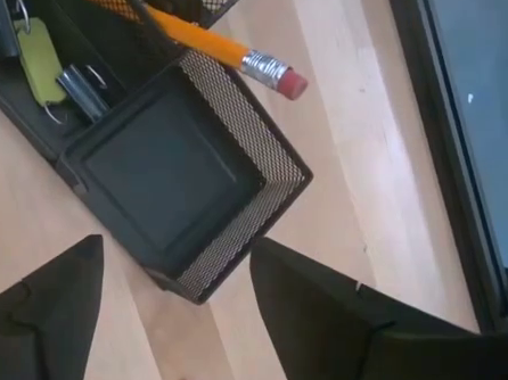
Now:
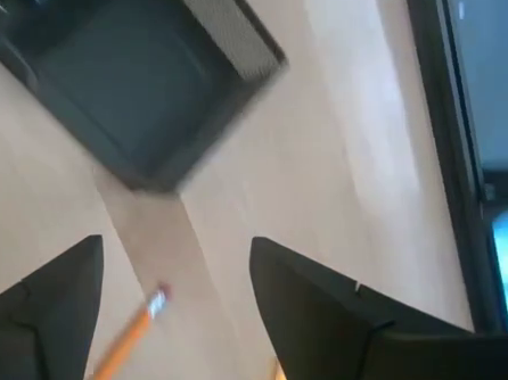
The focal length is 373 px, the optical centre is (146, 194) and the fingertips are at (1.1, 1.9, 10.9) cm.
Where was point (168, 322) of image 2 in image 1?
out of view
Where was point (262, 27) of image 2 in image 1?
[291, 148]
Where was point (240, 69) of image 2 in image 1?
[270, 182]
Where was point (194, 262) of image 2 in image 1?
[218, 366]
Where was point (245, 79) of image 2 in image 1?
[273, 189]
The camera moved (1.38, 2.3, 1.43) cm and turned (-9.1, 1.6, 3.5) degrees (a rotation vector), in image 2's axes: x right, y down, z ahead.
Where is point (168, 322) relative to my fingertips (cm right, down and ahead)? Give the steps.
In image 1: out of view, so can't triangulate
Depth by eye ~ 24.3 cm
Right of the camera = (x - centre x) * depth / focal length = (168 - 146) * 24.3 / 373 = 1.4 cm
Down from the camera = (y - centre y) * depth / focal length = (322 - 194) * 24.3 / 373 = 8.3 cm
From the fingertips = (right, down, depth) - fingertips = (1.4, 8.3, 24.3) - (1.1, 1.9, 10.9) = (0.3, 6.4, 13.4) cm
Between the fingers? no
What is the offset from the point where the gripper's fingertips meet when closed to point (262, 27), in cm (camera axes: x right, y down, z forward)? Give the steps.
In image 1: (291, 148)
Lens distortion: small
Corrected for the turn = (291, 148) rotated by (9.1, -1.6, -3.5) degrees = (279, 78)
Parallax in y = 78 - 27 = 51 px
Pixels from centre = 78 - 194 = -116 px
Depth = (focal length * move down - pixels from centre * move ahead) / parallax = (373 * 2.3 - (-116) * 1.43) / 51 = (857.9 - (-165.88)) / 51 = 1023.78 / 51 = 20.1 cm
Right of the camera = (x - centre x) * depth / focal length = (262 - 146) * 20.1 / 373 = 6.3 cm
Down from the camera = (y - centre y) * depth / focal length = (27 - 194) * 20.1 / 373 = -9.0 cm
From the fingertips = (right, down, depth) - fingertips = (6.3, -9.0, 20.1) - (1.1, 1.9, 10.9) = (5.2, -10.9, 9.2) cm
Between the fingers? no
